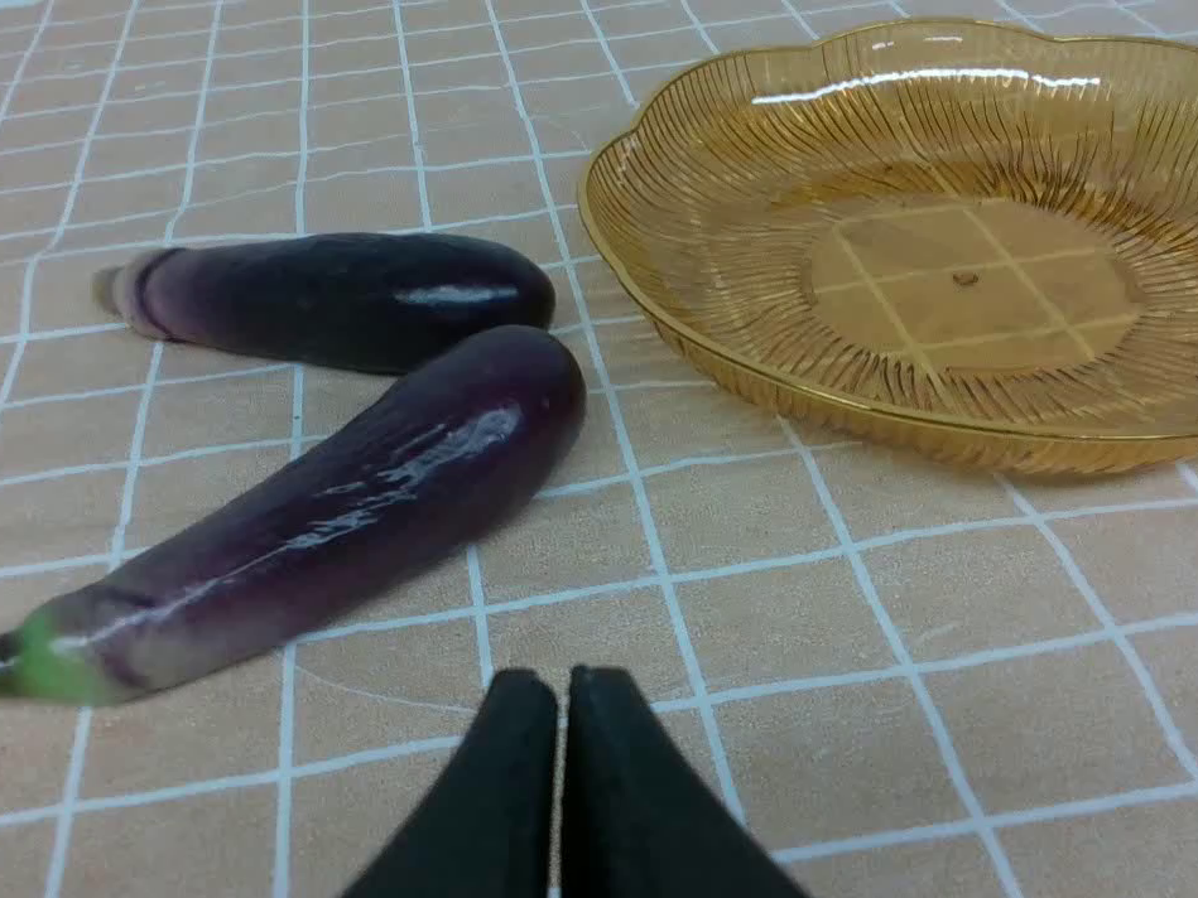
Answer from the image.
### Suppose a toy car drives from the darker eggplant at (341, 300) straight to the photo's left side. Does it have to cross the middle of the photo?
no

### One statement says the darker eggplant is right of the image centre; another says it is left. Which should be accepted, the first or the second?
the second

